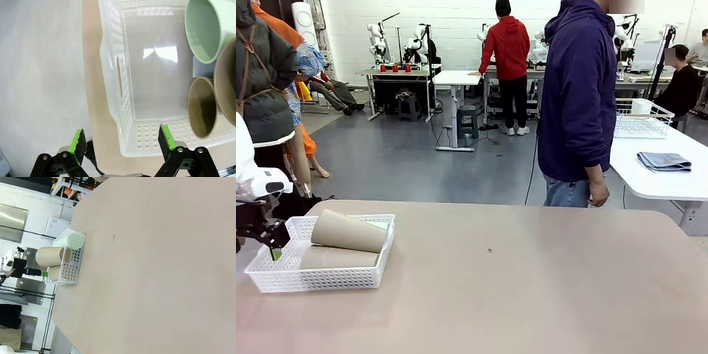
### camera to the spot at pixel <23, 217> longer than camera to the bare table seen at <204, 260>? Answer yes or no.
Yes

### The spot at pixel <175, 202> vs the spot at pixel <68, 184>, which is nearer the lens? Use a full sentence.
Weighing the spot at pixel <175, 202> against the spot at pixel <68, 184> for camera distance, the nearer is the spot at pixel <175, 202>.

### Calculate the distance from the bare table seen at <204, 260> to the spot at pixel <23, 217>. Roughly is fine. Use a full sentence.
A string stretched from the bare table seen at <204, 260> to the spot at pixel <23, 217> would measure 4.0 m.

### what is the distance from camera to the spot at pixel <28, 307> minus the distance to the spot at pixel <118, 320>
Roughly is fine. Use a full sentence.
Behind the spot at pixel <118, 320>, at a greater camera distance, sits the spot at pixel <28, 307>, by 3.4 m.

